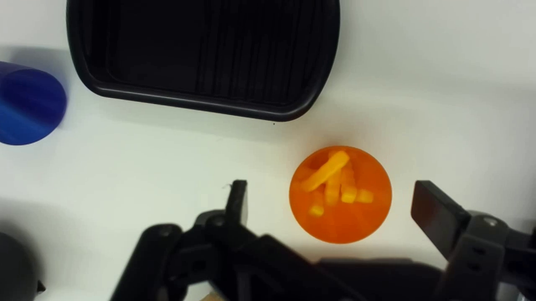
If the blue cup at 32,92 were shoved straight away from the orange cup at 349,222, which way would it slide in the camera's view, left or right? left
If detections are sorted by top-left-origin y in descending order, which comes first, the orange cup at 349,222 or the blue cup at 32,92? the orange cup
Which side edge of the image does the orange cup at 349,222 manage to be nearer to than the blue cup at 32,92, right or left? right
